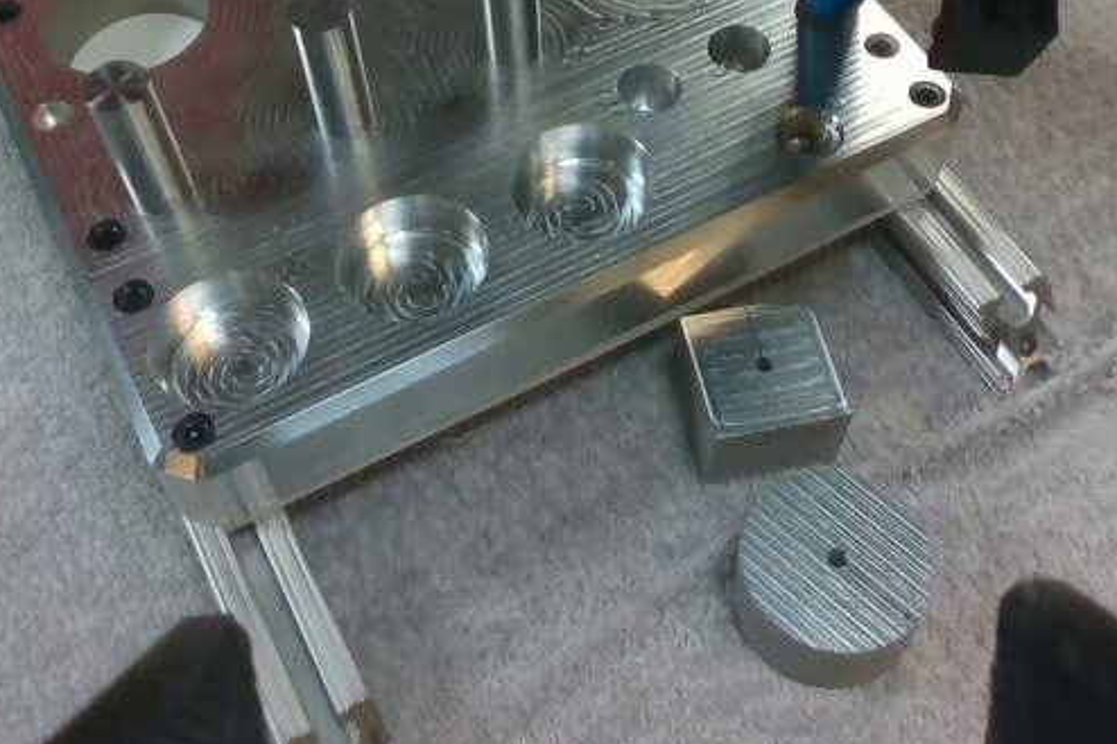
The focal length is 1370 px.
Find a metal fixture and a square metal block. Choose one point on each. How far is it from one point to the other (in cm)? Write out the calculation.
Metal fixture: at (833, 559), depth: about 35.1 cm
Square metal block: at (767, 401), depth: about 37.5 cm
Gap across the image: about 4.0 cm
Depth gap = 37.5 - 35.1 = 2.4 cm
Distance = sqrt(gap across the image^2 + depth gap^2) = sqrt(4.0^2 + 2.4^2) = 4.7 cm
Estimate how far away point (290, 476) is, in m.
0.357
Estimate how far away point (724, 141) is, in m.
0.390
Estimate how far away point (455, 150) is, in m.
0.389
